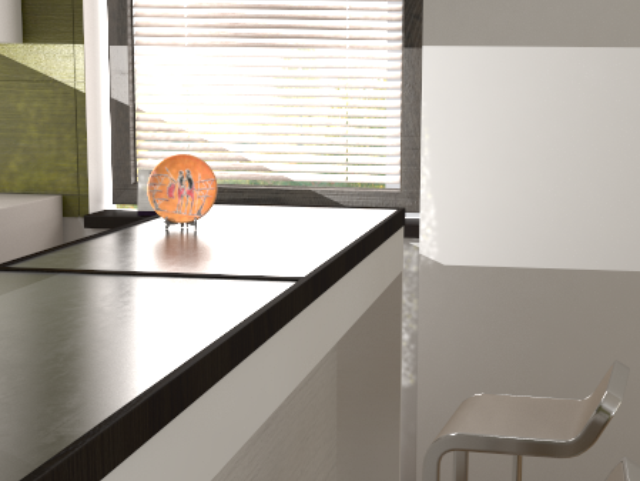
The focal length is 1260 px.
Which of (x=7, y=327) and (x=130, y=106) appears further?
(x=130, y=106)

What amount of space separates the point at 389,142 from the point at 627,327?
113cm

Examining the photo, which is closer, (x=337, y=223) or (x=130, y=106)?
(x=337, y=223)

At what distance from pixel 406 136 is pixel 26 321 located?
279cm

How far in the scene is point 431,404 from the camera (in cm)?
453

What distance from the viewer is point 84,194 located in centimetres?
479

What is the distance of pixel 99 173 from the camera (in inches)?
193

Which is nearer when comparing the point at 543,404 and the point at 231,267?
the point at 231,267

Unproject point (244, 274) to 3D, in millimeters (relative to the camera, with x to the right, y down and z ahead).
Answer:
(-151, 70, 2579)

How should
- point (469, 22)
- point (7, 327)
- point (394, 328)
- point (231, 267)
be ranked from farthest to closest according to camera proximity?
point (469, 22), point (394, 328), point (231, 267), point (7, 327)

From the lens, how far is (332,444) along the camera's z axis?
3.98m

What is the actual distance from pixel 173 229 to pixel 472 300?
1448 millimetres

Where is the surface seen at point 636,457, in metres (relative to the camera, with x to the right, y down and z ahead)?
(1.13, 0.77, 4.40)

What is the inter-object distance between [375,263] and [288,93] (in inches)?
61.4

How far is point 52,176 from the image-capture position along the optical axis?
4.81m

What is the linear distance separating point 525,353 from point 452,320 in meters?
0.28

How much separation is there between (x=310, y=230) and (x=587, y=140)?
138cm

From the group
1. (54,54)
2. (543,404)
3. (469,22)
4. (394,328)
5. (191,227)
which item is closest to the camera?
(543,404)

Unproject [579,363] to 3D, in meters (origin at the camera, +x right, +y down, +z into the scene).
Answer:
(0.92, 0.43, 4.40)

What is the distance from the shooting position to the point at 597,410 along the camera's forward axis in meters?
2.72

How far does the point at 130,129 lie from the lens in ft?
16.1

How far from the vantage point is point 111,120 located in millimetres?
4906

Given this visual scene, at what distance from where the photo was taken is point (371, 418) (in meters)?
4.02
